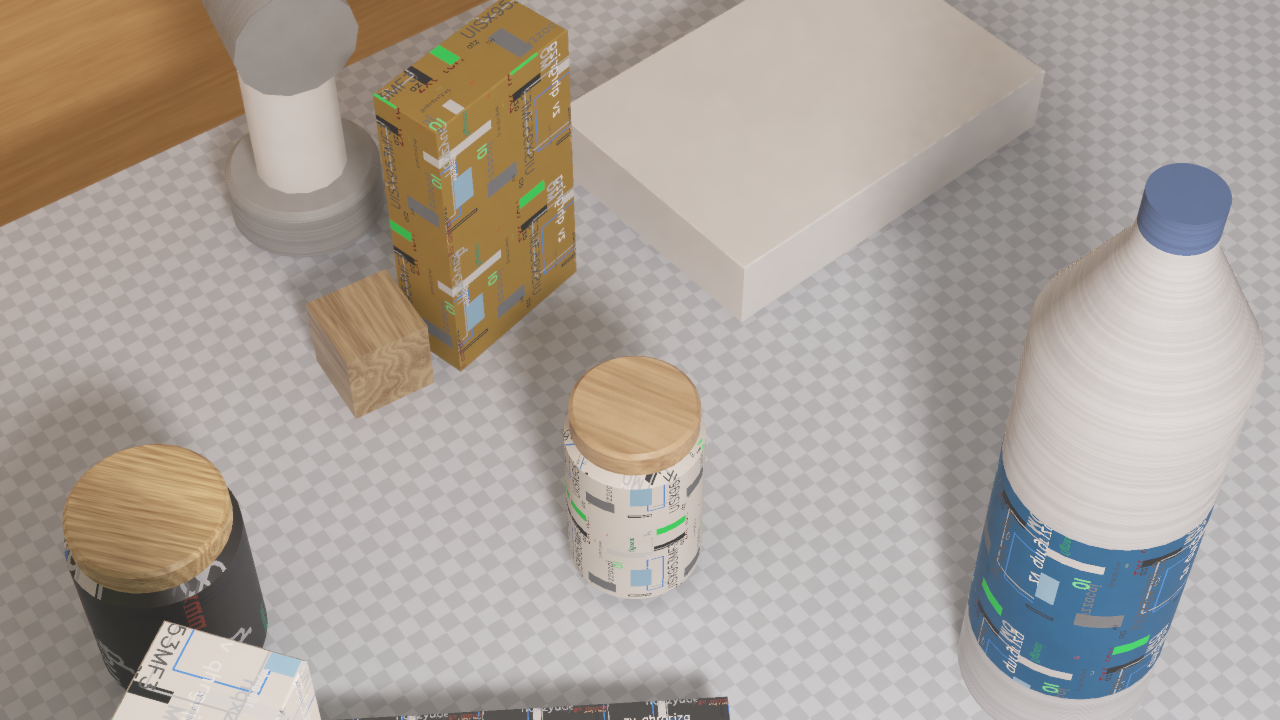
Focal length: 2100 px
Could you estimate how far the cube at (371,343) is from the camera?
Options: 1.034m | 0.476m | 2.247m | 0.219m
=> 1.034m
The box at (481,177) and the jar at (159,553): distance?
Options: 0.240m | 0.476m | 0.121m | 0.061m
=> 0.240m
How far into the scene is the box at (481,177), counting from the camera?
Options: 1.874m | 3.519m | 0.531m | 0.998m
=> 0.998m
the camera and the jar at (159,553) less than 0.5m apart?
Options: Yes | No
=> No
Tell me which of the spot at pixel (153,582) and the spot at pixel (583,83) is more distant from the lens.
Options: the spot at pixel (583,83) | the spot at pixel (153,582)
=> the spot at pixel (583,83)
